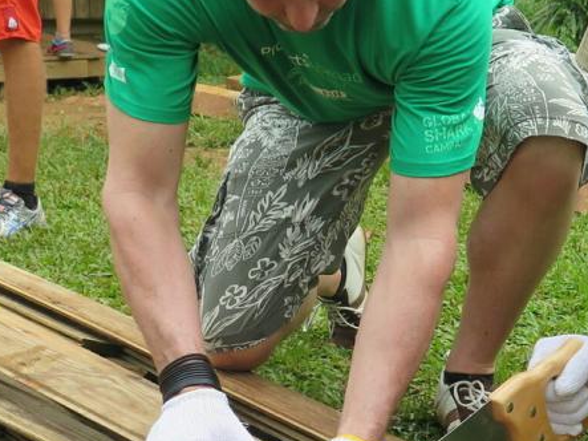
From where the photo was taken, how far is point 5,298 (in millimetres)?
4241

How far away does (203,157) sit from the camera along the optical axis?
7.18 m

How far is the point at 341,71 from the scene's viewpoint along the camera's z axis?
3026mm

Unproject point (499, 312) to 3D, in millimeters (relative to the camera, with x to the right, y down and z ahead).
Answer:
(553, 247, 3271)

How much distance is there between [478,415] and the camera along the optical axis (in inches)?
91.1

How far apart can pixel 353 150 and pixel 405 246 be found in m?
0.72

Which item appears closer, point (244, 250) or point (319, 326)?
point (244, 250)

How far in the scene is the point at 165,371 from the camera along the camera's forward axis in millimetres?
2759

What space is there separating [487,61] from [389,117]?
21.1 inches

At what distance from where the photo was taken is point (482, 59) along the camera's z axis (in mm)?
2863

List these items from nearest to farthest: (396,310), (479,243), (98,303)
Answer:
(396,310)
(479,243)
(98,303)

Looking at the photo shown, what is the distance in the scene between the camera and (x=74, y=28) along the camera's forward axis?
464 inches

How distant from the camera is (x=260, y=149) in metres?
3.55

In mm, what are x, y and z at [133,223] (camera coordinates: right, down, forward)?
(-368, 9, 2913)

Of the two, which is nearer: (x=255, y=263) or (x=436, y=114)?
(x=436, y=114)

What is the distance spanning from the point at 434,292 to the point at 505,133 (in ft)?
2.00

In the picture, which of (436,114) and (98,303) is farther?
(98,303)

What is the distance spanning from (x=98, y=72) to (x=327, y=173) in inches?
273

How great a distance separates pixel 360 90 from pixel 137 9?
0.59 m

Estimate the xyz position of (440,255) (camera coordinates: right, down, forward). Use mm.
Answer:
(328, 78, 2752)

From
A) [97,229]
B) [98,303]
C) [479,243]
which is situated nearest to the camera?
[479,243]

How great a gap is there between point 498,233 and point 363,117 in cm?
51

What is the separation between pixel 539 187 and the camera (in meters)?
3.16
